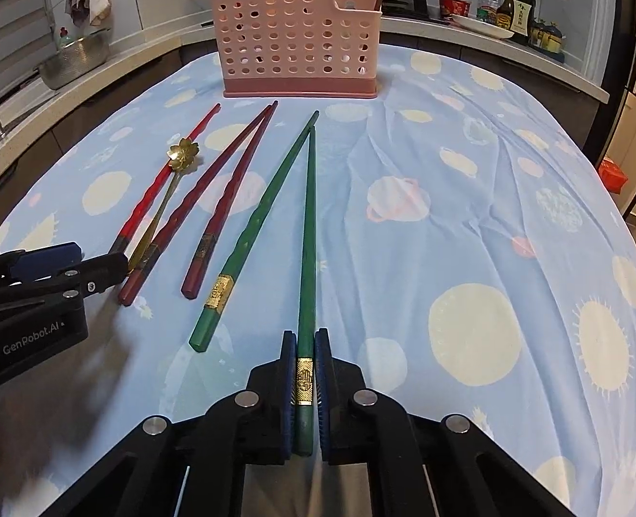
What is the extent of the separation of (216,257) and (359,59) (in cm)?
26.6

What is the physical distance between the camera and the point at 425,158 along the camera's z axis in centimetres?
21.8

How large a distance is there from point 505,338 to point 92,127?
0.768m

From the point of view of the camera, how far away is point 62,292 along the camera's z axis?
8.3 cm

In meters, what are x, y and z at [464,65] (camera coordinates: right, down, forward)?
(0.254, -0.332, 0.387)

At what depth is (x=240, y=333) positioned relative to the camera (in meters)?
0.130

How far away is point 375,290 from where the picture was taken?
14.4 cm

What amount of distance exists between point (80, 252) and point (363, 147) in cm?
22.8

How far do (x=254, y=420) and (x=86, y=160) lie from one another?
0.346m

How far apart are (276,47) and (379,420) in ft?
1.127

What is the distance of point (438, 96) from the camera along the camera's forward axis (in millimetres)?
319

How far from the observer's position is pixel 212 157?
0.225 m

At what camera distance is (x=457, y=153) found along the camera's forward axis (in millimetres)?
227

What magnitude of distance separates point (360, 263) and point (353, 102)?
221mm

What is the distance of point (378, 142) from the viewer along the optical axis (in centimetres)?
23.2

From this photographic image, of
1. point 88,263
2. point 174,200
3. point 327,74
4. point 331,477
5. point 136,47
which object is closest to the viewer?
point 331,477

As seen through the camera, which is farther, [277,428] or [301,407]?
[301,407]

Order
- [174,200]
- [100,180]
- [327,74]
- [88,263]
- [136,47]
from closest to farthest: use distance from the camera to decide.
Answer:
[88,263] → [174,200] → [100,180] → [327,74] → [136,47]

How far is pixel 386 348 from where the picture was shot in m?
0.125

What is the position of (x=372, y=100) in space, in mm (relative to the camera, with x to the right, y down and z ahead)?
(62, -176, 297)

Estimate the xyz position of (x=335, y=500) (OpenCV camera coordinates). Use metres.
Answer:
(0.008, 0.090, 0.084)

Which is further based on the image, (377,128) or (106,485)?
(377,128)

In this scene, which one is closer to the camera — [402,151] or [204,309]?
[204,309]
